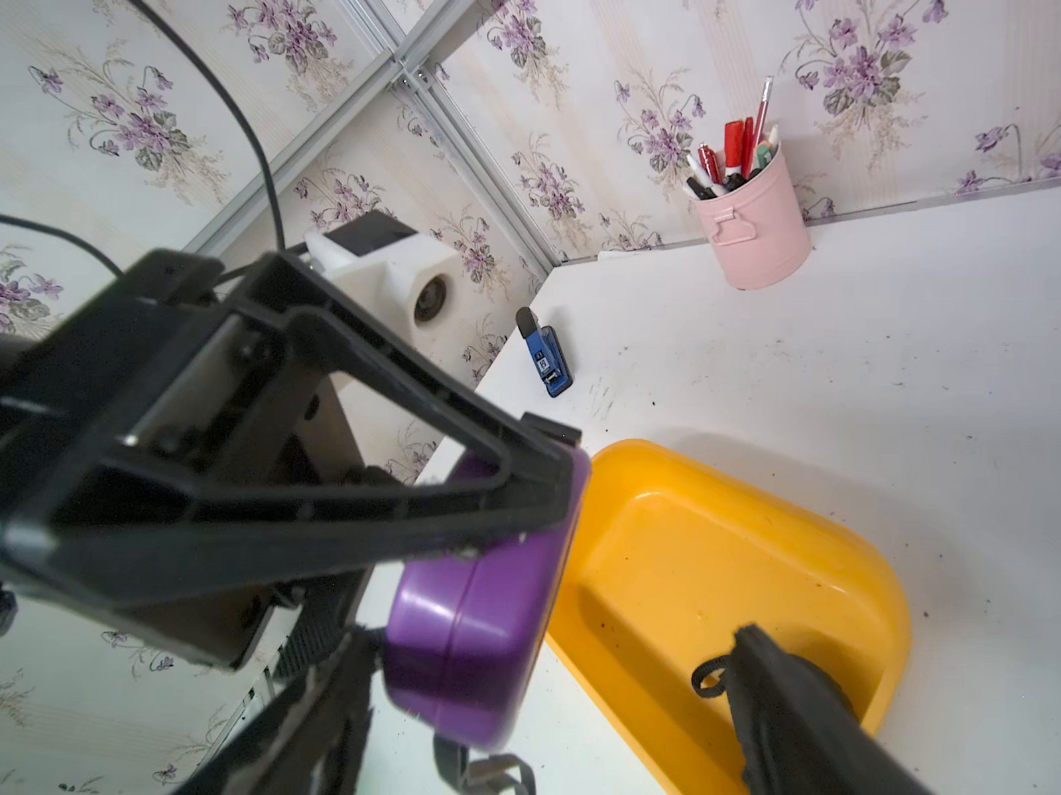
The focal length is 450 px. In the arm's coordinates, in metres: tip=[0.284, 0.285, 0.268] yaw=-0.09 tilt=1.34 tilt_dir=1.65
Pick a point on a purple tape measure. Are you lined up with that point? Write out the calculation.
Purple tape measure: at (473, 646)
Spot straight below the gripper: (544, 649)
Offset right in the image ≈ -0.008 m
Offset up in the image ≈ -0.003 m
Image right, in the arm's axes = (cos(yaw), sin(yaw)) = (cos(-0.09), sin(-0.09)) = (0.996, -0.090)
Image up, in the arm's axes = (-sin(yaw), cos(yaw)) = (0.090, 0.996)
Move = offset right × image right + offset up × image up = -0.008 × (0.996, -0.090) + (-0.003) × (0.090, 0.996) = (-0.008, -0.002) m
Target = tip + move = (0.284, 0.285) + (-0.008, -0.002) = (0.276, 0.283) m
Distance to move = √((-0.008)² + (-0.002)²) = 0.008 m
Lined up (within 0.02 m)? 0.008 < 0.02, so yes
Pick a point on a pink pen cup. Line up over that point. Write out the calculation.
Pink pen cup: at (755, 227)
Spot straight below the gripper: (544, 649)
Offset right in the image ≈ 0.117 m
Offset up in the image ≈ 0.391 m
Image right, in the arm's axes = (cos(yaw), sin(yaw)) = (cos(-0.09), sin(-0.09)) = (0.996, -0.090)
Image up, in the arm's axes = (-sin(yaw), cos(yaw)) = (0.090, 0.996)
Move = offset right × image right + offset up × image up = 0.117 × (0.996, -0.090) + 0.391 × (0.090, 0.996) = (0.152, 0.379) m
Target = tip + move = (0.284, 0.285) + (0.152, 0.379) = (0.436, 0.664) m
Distance to move = √(0.152² + 0.379²) = 0.408 m
Lined up already (within 0.02 m)? 0.408 ≥ 0.02, so no
